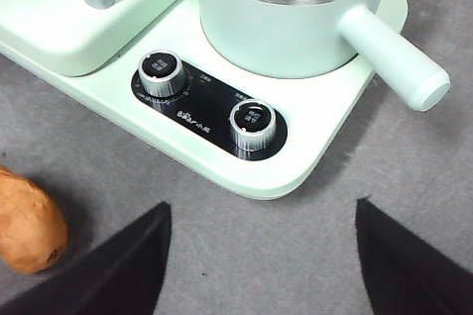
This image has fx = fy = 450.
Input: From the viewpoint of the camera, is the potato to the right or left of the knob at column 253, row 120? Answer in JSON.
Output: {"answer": "left"}
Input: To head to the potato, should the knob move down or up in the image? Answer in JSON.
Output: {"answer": "down"}
